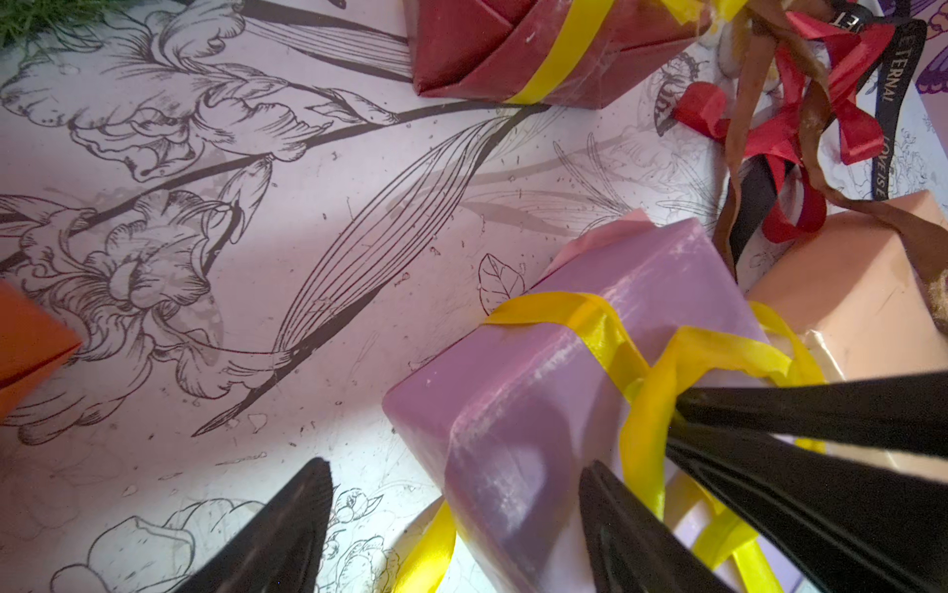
Operator: Were the red ribbon at pixel (850, 50) exchanged with an item placed at the very middle of the picture, in which direction, left or right, would the red ribbon at pixel (850, 50) be carried?
Robot: left
Operator: To measure how far the red ribbon at pixel (850, 50) is from the gripper, holding the tape's zero end at the gripper, which way would the tape run as seen from the camera, right or left?
Robot: right
